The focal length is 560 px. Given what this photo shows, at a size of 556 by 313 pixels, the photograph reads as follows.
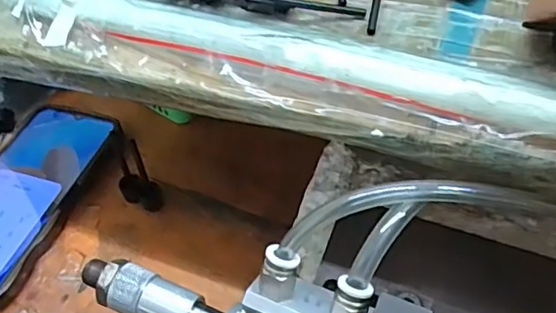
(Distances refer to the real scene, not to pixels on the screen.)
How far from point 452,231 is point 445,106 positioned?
3.67 inches

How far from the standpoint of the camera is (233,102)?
0.843ft

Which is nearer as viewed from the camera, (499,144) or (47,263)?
(499,144)

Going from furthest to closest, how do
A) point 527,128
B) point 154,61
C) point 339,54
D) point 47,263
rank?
point 47,263, point 154,61, point 339,54, point 527,128

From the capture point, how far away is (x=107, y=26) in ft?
0.928

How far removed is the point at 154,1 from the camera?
0.958 feet

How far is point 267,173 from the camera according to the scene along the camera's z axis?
39.3cm

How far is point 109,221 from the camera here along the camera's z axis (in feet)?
1.235

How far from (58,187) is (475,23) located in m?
0.282

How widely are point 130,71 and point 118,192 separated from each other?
13.8 cm

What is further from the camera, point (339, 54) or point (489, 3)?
point (489, 3)

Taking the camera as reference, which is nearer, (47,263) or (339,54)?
(339,54)

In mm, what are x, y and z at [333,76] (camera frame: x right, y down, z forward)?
(23, -34, 243)

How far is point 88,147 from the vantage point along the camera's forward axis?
40.5 cm

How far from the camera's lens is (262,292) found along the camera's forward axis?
0.236 metres

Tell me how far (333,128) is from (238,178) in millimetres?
162

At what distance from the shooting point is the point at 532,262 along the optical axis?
0.930ft

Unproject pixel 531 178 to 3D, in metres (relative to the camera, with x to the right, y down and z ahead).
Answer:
(0.097, 0.008, 0.225)

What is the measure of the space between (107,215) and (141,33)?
15.3cm

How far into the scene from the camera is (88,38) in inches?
11.21

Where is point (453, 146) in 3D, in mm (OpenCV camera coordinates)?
(69, -4, 229)

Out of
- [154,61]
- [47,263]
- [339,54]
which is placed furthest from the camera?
[47,263]

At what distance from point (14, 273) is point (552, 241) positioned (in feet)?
1.004
